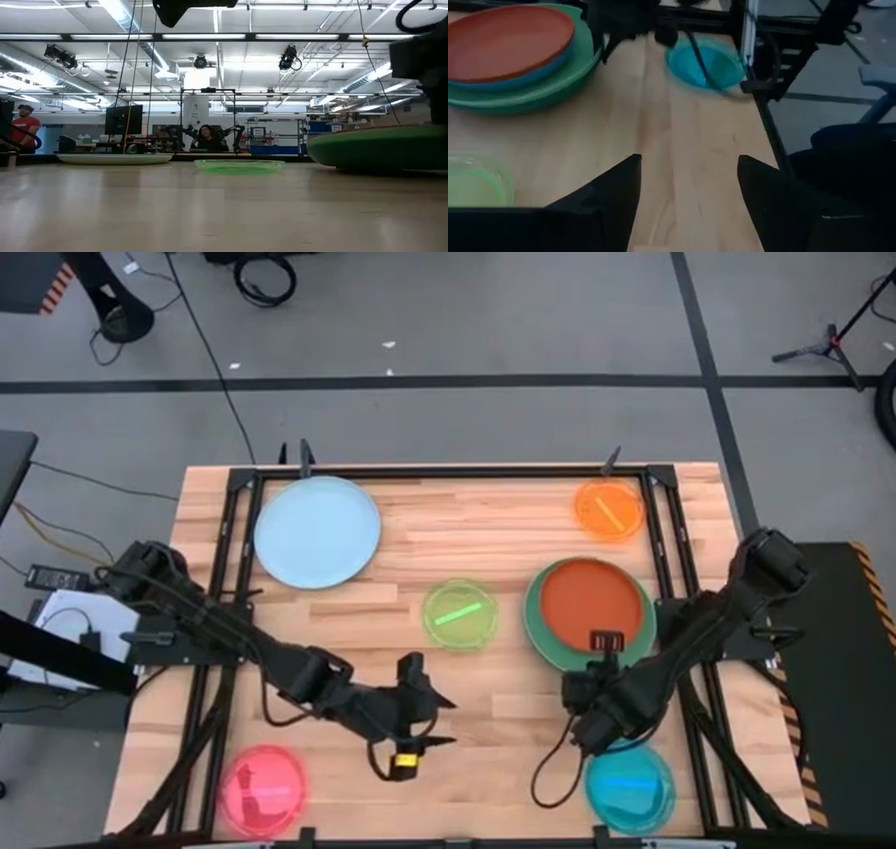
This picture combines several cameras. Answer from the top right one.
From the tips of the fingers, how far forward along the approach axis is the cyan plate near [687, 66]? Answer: 0.358 m
